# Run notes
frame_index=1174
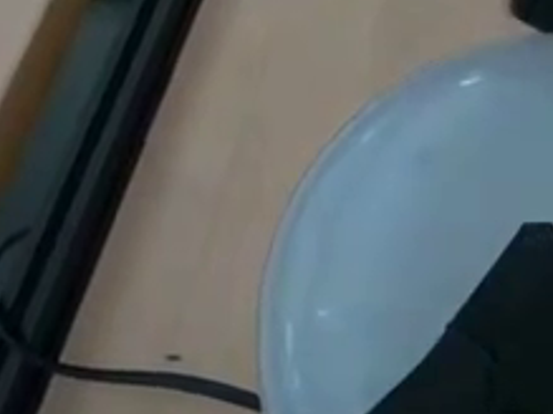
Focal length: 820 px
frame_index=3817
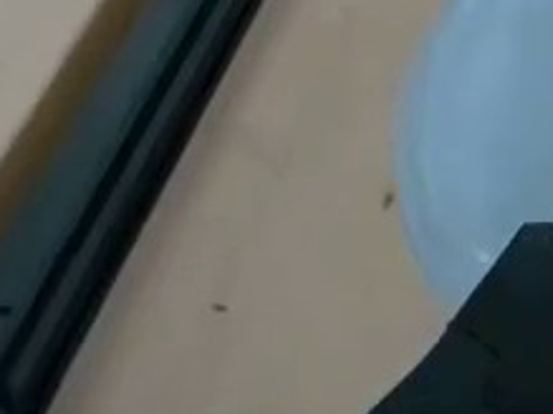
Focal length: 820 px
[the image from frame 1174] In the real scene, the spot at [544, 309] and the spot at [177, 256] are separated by 26.8 cm, point to point.
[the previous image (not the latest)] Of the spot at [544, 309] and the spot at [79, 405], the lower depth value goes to the spot at [544, 309].
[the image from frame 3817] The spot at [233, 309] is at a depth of 32.6 cm.
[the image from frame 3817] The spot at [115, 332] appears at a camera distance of 33.9 cm.
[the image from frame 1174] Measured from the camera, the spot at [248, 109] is 34.7 cm away.
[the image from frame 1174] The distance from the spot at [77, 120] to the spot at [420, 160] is 24.9 cm.
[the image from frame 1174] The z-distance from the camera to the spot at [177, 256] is 33.7 cm.
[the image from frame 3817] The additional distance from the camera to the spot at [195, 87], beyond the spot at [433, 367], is 29.2 cm.
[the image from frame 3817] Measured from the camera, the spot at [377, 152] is 33.2 cm away.
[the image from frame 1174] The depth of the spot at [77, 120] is 35.9 cm.
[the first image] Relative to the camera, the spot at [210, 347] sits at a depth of 32.0 cm.
